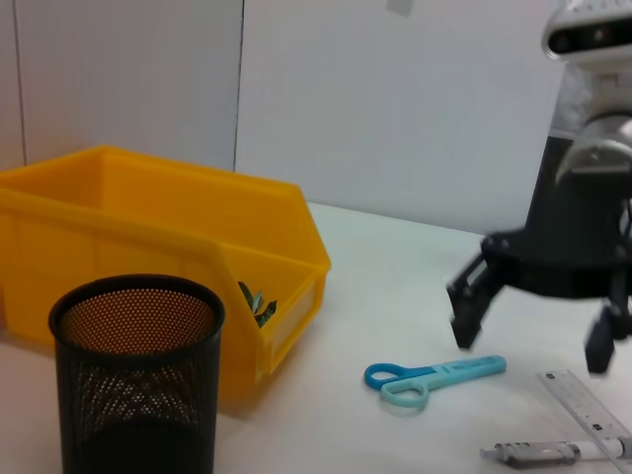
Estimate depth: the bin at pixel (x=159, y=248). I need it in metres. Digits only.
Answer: 0.367
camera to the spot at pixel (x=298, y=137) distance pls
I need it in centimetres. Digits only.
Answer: 80.2
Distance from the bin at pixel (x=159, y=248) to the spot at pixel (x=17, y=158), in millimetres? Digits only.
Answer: 152
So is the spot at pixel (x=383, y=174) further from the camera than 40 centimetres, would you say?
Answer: Yes
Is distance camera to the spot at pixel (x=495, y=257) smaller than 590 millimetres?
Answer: Yes
